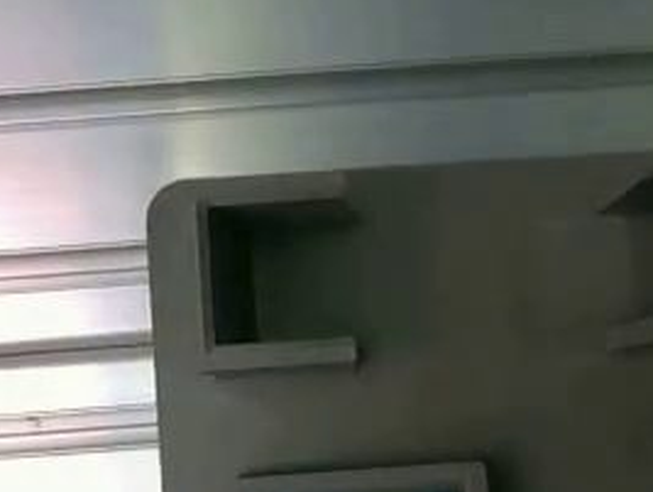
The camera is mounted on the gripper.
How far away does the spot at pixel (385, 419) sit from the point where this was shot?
Roughly 226mm.
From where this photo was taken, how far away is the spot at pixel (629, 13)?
Roughly 245mm.
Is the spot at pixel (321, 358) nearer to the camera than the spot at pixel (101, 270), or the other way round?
The spot at pixel (321, 358).
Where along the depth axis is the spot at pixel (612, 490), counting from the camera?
Roughly 223mm.
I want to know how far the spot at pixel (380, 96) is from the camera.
Roughly 245mm.
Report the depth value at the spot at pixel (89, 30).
Roughly 247mm.
